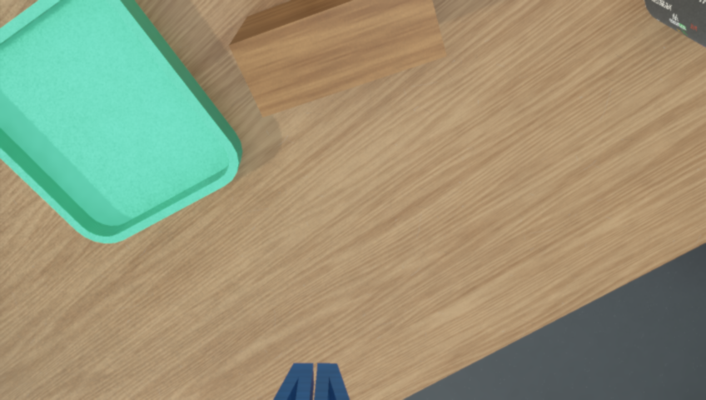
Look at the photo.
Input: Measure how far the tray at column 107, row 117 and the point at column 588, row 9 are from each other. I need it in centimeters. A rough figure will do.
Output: 38 centimeters
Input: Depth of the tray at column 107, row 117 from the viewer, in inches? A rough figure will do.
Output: 17 inches
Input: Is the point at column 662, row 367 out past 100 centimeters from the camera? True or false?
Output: true
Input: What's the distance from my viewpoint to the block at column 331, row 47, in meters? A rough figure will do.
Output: 0.34 meters
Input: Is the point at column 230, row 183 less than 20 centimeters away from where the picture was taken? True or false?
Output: false
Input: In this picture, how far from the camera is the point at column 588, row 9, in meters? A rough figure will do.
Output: 0.40 meters
